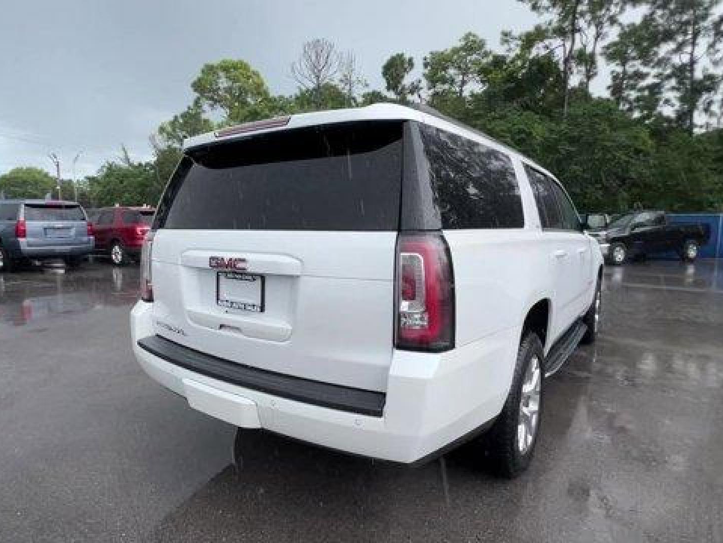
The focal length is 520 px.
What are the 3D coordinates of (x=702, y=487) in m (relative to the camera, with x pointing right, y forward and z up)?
(1.88, 3.00, -1.20)

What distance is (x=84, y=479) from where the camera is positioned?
2.84m

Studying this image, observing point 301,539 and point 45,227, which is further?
point 45,227

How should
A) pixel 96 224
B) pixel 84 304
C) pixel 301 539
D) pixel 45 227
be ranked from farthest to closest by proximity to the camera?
pixel 96 224 > pixel 45 227 > pixel 84 304 > pixel 301 539

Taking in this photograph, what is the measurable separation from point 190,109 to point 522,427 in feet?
170

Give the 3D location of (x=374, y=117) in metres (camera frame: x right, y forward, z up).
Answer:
(0.05, 2.29, 0.68)

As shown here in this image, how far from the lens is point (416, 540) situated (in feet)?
7.93

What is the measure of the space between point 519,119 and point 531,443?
20.1 m

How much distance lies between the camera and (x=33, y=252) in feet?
38.8

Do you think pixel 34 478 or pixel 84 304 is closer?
pixel 34 478

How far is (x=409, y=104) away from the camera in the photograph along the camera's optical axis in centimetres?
247

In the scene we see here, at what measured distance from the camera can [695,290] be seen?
1138cm

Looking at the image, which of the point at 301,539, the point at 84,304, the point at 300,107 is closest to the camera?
the point at 301,539

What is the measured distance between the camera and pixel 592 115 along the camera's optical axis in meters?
19.7

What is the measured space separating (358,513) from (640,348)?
485 centimetres

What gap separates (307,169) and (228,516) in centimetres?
177

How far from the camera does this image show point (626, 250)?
1719 cm

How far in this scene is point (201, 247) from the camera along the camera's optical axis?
272 cm

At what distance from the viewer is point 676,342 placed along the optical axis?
21.3 ft

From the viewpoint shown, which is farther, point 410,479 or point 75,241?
point 75,241

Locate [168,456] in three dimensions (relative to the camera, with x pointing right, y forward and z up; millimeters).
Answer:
(-1207, 3142, -1150)

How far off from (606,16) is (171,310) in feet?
111

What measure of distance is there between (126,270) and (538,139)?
1541cm
